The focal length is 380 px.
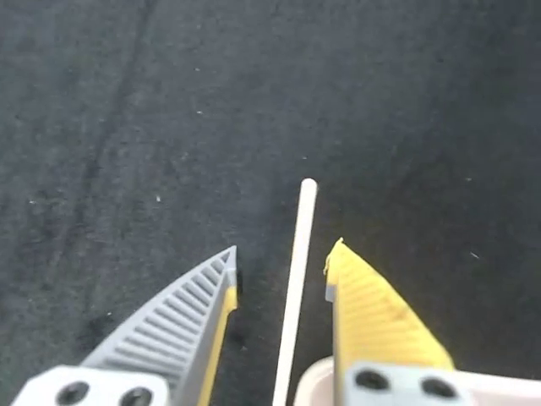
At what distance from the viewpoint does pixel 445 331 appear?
6.58 inches

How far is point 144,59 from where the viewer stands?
0.439 ft

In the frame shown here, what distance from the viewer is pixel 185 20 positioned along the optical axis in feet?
0.433

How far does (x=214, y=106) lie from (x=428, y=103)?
0.079 meters

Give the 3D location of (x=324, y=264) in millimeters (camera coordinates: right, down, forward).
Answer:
(25, 27, 155)

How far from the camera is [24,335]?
0.510 ft

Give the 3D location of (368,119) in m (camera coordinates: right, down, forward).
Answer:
(0.040, -0.029, 0.143)

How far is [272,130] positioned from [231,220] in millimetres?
38

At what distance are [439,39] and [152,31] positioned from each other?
0.332ft

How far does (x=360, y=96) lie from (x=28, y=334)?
0.526ft

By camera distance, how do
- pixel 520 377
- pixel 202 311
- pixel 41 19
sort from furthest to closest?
1. pixel 520 377
2. pixel 41 19
3. pixel 202 311

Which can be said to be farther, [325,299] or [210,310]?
[325,299]

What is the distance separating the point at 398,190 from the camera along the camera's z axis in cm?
15.1

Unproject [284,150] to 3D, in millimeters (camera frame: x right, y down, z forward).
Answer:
(9, -18, 144)

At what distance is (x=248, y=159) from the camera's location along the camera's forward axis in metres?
0.144

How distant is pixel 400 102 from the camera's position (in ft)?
0.468

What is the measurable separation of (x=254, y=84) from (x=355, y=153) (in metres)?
0.046

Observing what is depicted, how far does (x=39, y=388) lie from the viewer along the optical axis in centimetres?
6.9

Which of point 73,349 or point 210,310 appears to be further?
point 73,349

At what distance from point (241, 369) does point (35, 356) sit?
84 millimetres

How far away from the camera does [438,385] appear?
0.074 meters

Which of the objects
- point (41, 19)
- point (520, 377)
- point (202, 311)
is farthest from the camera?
point (520, 377)
